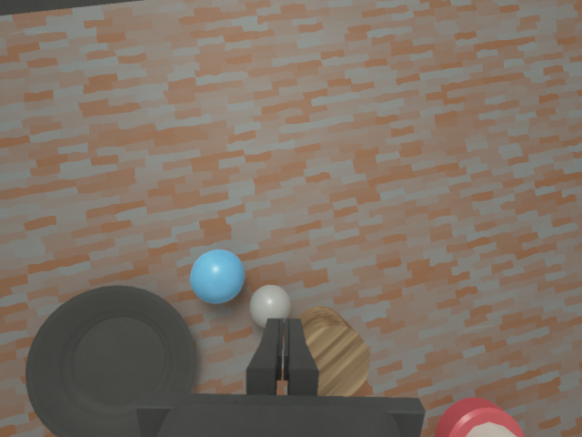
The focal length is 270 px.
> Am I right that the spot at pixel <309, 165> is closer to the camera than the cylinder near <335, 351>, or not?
no
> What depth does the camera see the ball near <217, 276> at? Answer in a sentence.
I'd say 21.9 cm.
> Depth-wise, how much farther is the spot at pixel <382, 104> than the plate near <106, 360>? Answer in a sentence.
It's 4.7 cm farther away.
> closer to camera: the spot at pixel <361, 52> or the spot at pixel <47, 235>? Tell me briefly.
Looks like the spot at pixel <47, 235>.
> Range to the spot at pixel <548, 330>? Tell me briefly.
30.0 cm, roughly.
